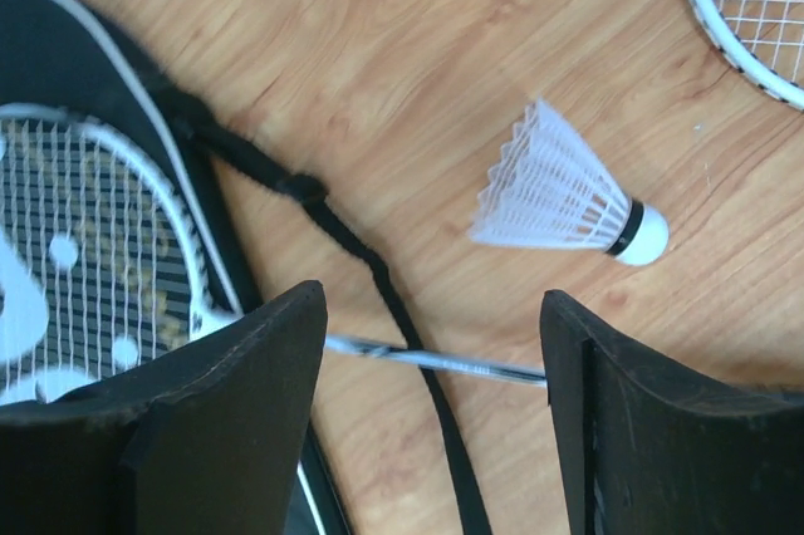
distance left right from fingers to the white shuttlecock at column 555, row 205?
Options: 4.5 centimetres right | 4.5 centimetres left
4.5 centimetres right
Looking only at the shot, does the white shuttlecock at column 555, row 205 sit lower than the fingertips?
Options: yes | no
no
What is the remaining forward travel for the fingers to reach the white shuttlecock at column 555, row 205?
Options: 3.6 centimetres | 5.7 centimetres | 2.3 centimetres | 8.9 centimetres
5.7 centimetres
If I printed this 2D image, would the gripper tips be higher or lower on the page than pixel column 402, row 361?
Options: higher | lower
higher
